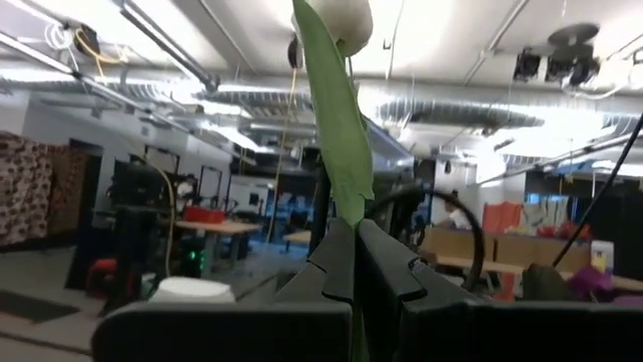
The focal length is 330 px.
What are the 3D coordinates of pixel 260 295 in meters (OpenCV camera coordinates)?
(-0.798, 1.396, 4.077)

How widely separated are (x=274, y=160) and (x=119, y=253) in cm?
305.2

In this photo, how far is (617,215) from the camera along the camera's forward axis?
9.770 ft

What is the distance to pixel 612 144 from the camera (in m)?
4.00

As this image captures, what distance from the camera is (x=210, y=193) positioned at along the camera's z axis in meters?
5.48

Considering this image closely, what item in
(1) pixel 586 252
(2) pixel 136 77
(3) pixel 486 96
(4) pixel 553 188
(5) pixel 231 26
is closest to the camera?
(1) pixel 586 252

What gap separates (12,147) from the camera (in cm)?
447.7

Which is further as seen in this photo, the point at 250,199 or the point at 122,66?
the point at 250,199

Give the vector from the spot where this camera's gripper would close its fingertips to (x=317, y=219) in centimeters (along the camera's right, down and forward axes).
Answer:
(-3.2, 10.3, 100.6)

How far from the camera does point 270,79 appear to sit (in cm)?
423.3

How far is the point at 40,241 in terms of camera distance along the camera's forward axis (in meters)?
4.92

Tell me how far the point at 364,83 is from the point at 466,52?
1.15 m

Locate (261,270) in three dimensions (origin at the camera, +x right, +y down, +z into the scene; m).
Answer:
(-0.992, 1.382, 5.161)

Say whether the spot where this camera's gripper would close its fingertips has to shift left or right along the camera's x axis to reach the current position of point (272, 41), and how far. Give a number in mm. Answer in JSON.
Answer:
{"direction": "left", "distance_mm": 562}

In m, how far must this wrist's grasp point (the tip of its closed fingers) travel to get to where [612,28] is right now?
3.76

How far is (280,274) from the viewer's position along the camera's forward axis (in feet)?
16.74

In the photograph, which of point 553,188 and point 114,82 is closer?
point 114,82

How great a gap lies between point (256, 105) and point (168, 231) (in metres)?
2.07

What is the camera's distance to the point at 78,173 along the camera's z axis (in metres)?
5.36

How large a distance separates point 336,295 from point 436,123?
15.107 feet

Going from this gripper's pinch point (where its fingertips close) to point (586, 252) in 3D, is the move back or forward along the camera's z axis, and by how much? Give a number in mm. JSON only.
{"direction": "forward", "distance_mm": 1996}

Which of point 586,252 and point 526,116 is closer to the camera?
point 586,252

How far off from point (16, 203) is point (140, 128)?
1.97 metres

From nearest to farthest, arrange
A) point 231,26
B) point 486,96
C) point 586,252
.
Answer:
point 586,252 → point 231,26 → point 486,96

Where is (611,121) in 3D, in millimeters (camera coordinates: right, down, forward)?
(3295, -719, 3692)

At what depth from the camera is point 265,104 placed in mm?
4581

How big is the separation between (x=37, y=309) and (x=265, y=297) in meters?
2.19
